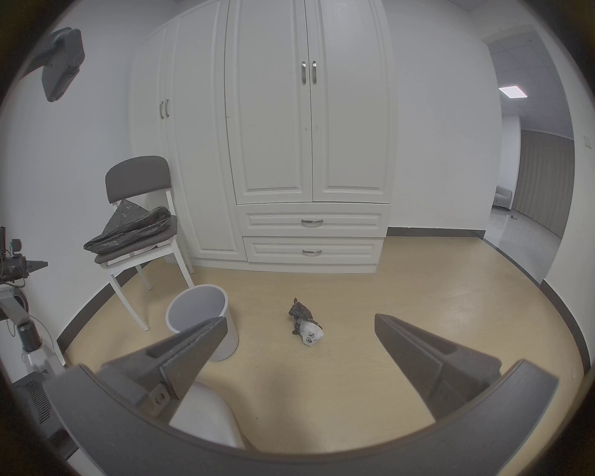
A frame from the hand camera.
Give me the range from the camera to point (418, 295). Answer in cm. Roughly is fine. Digits only.
Answer: 74
What's the distance to point (174, 188) from the camera position, in cm? Roughly is fine. Digits only.
Answer: 80
what depth is point (303, 102) at
Answer in cm. Roughly is fine. Digits only.
Answer: 57
Need the camera-distance difference: point (405, 265) minus point (196, 296). Answer in cm. Roughly is fine. Digits only.
Answer: 44
Check whether point (220, 305) lies at a greater depth than point (274, 269). (Y/N)
Answer: N
